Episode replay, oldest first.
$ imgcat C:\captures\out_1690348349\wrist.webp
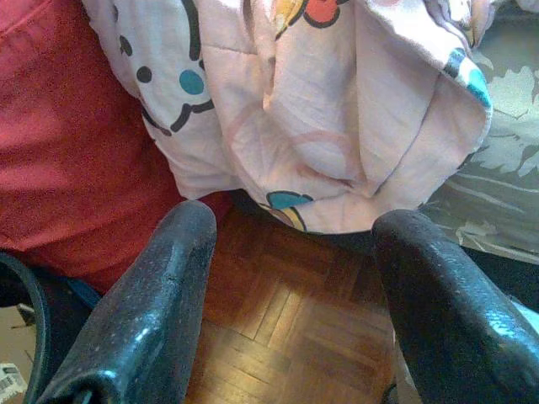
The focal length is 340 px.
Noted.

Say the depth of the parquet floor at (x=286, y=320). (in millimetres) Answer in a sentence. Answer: The camera is 584 mm from the parquet floor at (x=286, y=320).
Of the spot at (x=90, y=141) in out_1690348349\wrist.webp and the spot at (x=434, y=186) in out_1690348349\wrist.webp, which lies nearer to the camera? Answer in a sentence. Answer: The spot at (x=434, y=186) in out_1690348349\wrist.webp sits closer.
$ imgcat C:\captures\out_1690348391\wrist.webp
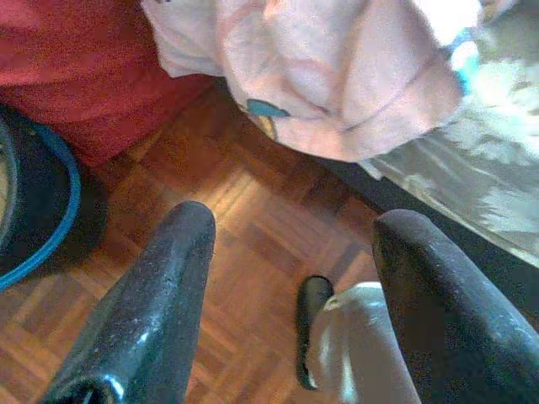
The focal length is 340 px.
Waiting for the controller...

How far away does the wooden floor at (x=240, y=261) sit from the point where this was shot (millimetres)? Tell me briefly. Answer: About 637 mm.
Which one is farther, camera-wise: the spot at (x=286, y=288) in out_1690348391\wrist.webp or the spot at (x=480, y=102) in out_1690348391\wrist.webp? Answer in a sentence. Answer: It would be the spot at (x=286, y=288) in out_1690348391\wrist.webp.
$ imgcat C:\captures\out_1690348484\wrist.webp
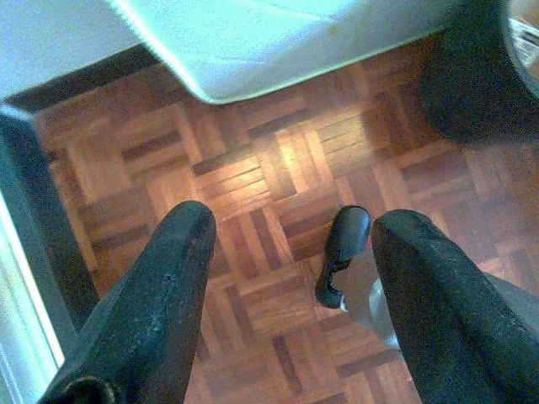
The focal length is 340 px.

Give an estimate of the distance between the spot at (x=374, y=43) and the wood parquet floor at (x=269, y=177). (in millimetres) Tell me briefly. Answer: Looks like 298 mm.
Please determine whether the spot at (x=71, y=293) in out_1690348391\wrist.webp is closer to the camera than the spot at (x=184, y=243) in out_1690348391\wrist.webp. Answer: Nope.
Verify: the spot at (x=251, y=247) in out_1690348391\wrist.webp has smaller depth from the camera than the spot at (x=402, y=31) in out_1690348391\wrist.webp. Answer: Nope.
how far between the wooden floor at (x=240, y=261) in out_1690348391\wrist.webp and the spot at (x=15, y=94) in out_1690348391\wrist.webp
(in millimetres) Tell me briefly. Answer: 416 mm
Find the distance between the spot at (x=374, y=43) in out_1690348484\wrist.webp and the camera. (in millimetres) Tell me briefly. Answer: Around 574 mm.
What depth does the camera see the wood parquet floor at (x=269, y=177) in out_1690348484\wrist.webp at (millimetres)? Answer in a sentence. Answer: The camera is 661 mm from the wood parquet floor at (x=269, y=177) in out_1690348484\wrist.webp.
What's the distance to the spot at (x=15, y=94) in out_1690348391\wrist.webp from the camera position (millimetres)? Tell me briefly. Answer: Close to 416 mm.
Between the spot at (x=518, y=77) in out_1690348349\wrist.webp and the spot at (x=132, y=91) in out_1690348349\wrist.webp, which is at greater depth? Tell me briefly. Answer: Probably the spot at (x=132, y=91) in out_1690348349\wrist.webp.
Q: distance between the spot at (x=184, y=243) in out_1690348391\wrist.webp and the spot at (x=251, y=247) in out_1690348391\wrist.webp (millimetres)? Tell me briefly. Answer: approx 567 mm
